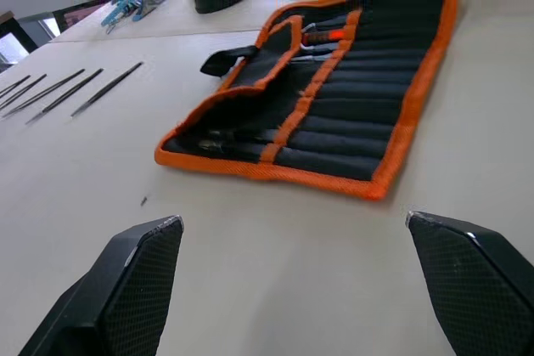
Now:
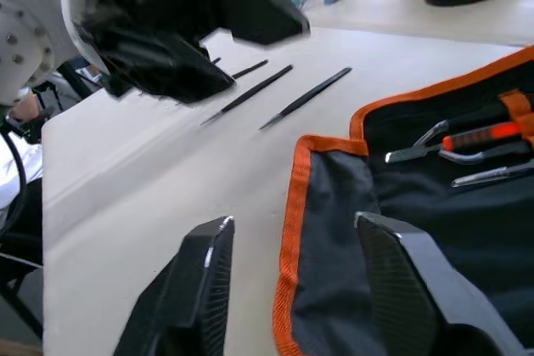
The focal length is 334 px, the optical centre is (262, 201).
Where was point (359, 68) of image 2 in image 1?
[148, 61]
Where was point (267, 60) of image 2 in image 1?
[83, 68]
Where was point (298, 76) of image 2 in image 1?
[105, 75]
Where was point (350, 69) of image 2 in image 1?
[141, 63]
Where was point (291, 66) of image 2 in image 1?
[101, 69]
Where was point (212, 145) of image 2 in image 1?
[33, 137]
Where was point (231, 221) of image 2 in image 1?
on the gripper
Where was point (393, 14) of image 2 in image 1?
[176, 22]
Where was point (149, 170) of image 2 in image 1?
out of view
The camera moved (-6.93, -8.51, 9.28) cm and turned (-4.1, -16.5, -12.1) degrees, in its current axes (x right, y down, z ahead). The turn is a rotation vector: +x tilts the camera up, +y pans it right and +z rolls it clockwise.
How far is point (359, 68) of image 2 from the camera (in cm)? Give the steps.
Same point in image 1: (148, 61)
Lens distortion: small
With the camera's turn undone = (148, 61) rotated by (4.1, 16.5, 12.1) degrees = (279, 28)
Shift in x = 279 - 359 = -80 px
Pixels from centre = 279 - 262 = 17 px
Depth = (focal length × move right - pixels from centre × move ahead) / shift = (334 × (-6.93) - 17 × 9.28) / (-80) = (-2314.62 - 157.76) / (-80) = -2472.38 / (-80) = 30.9 cm
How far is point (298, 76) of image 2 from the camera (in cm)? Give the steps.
Same point in image 1: (105, 75)
Lens distortion: small
With the camera's turn undone = (105, 75) rotated by (4.1, 16.5, 12.1) degrees = (237, 38)
Shift in x = 237 - 298 = -61 px
Pixels from centre = 237 - 262 = -25 px
Depth = (focal length × move right - pixels from centre × move ahead) / shift = (334 × (-6.93) - (-25) × 9.28) / (-61) = (-2314.62 - (-232)) / (-61) = -2082.62 / (-61) = 34.1 cm
